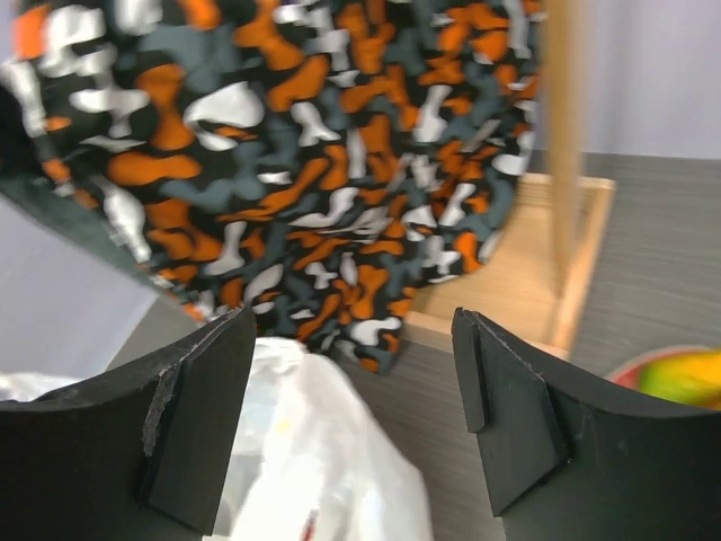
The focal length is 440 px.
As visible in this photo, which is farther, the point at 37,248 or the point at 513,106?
the point at 37,248

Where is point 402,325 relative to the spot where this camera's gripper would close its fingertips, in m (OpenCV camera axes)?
(0.047, 0.043, 0.335)

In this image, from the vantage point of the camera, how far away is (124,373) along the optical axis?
88 mm

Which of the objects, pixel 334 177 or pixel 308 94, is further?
pixel 334 177

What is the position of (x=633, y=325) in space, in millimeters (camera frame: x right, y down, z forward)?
(279, 57, 449)

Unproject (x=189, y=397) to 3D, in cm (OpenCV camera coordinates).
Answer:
(-3.8, 2.8, 9.6)

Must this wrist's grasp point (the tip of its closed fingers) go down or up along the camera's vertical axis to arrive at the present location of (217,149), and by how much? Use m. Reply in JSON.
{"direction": "up", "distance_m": 0.099}

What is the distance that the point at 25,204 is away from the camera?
35.8cm

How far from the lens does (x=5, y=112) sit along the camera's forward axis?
0.315 metres

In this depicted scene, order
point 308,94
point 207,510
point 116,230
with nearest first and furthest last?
point 207,510
point 116,230
point 308,94

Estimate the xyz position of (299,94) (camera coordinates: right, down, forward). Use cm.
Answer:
(-4.4, -12.2, 30.5)

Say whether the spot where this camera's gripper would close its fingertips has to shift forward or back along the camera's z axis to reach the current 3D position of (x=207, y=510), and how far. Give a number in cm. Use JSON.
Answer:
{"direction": "back", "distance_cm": 4.2}

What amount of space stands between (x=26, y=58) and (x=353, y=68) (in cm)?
20.3

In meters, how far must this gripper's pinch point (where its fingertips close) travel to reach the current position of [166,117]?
0.199

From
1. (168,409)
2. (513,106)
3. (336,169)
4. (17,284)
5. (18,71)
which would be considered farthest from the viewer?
(17,284)

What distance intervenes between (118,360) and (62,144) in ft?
1.805

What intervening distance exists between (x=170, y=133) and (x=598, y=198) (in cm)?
43.8

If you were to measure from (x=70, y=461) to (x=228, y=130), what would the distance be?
25.9 centimetres

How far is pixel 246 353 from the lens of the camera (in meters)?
0.139

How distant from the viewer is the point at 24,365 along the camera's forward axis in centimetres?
65.8

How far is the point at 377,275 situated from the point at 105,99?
34.1cm

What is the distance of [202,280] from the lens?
350 mm

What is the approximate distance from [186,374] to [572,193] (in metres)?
0.342

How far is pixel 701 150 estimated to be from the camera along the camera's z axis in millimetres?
524

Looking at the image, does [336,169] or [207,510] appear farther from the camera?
[336,169]

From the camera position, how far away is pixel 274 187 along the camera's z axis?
13.03 inches

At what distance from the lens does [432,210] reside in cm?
50.9
